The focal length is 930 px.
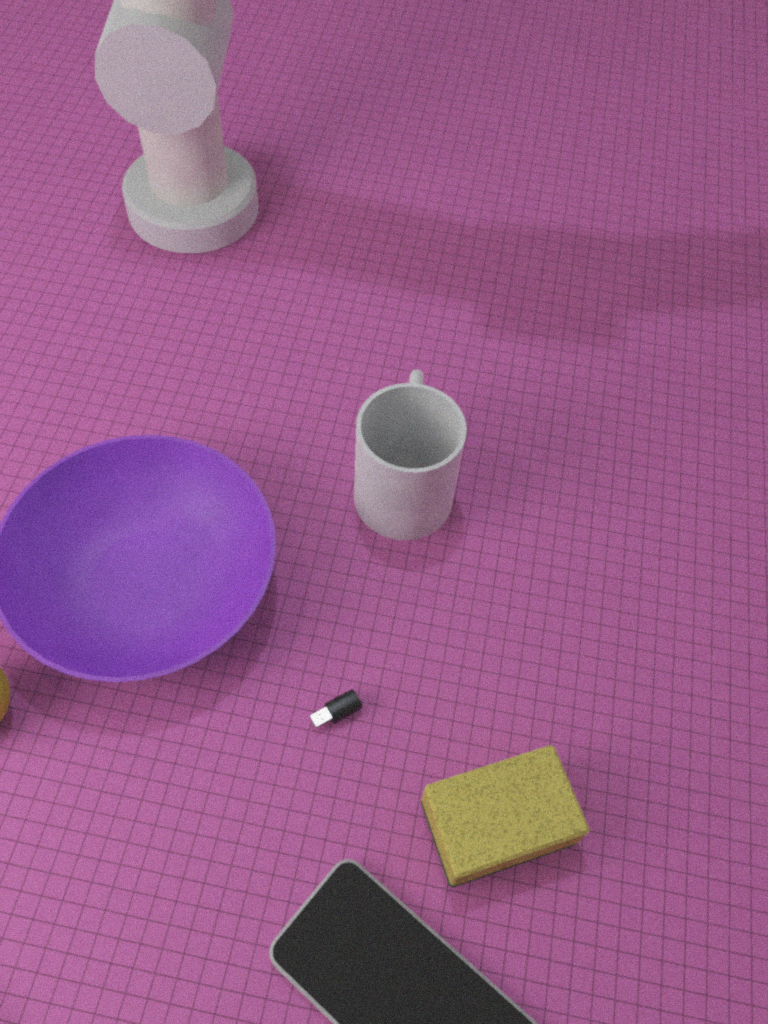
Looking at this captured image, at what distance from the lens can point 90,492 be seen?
677 mm

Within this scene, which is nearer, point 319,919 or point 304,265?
point 319,919

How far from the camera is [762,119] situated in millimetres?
978

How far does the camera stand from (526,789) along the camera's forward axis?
1.858ft

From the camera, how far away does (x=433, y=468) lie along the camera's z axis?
619 mm

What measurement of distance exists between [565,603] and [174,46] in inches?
19.47

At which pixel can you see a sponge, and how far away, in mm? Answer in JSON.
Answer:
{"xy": [502, 815], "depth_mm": 558}

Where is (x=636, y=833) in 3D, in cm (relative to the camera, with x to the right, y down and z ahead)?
(16.0, 20.4, 59.0)

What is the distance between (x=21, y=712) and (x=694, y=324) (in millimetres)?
629

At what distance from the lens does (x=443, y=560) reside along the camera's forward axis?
687mm

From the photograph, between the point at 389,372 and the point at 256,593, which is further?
the point at 389,372

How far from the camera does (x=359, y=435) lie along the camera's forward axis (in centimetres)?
63.0

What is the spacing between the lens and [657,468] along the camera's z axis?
0.74 meters

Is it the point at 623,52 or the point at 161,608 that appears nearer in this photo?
the point at 161,608

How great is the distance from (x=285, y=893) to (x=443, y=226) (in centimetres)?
59.8

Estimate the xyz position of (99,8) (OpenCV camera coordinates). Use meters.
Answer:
(-0.315, -0.557, 1.029)

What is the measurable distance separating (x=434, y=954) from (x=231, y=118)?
0.79 metres

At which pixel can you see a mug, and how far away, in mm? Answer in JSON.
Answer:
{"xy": [407, 441], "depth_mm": 711}

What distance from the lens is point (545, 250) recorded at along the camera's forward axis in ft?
2.83
